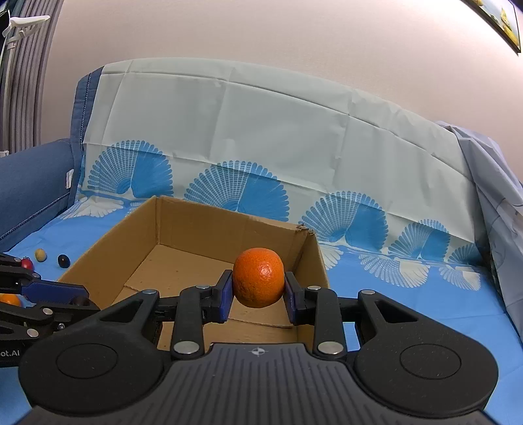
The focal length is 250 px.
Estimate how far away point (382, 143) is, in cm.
58.7
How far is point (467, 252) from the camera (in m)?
0.652
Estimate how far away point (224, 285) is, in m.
0.118
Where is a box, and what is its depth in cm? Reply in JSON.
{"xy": [173, 245], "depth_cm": 44.4}
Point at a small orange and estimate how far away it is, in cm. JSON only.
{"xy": [258, 278], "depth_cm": 12.4}
